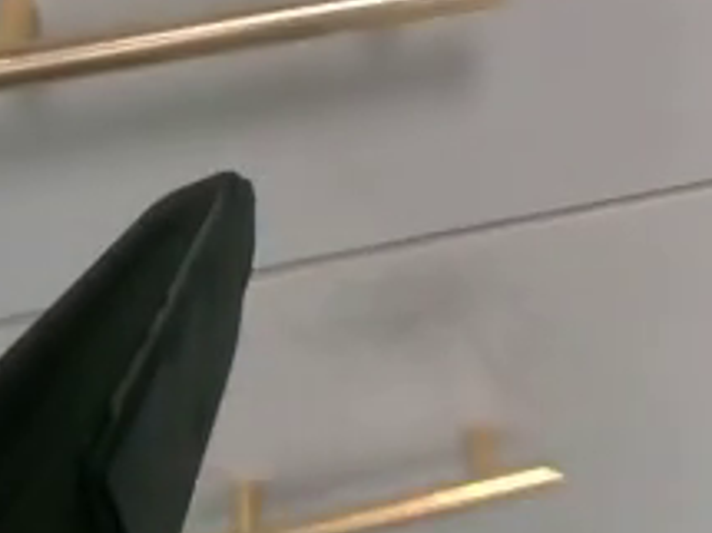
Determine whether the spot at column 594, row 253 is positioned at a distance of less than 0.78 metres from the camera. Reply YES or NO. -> YES
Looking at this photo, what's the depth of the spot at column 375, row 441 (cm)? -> Relative to the camera, the spot at column 375, row 441 sits at a depth of 38.6 centimetres.
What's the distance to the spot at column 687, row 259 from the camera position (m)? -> The spot at column 687, row 259 appears at a camera distance of 0.339 metres.
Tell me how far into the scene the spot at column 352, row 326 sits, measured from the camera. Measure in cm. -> The spot at column 352, row 326 has a depth from the camera of 34.2 centimetres.
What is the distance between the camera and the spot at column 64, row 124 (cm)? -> The range from the camera to the spot at column 64, row 124 is 27.9 centimetres.
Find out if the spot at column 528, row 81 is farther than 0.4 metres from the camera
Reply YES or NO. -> NO
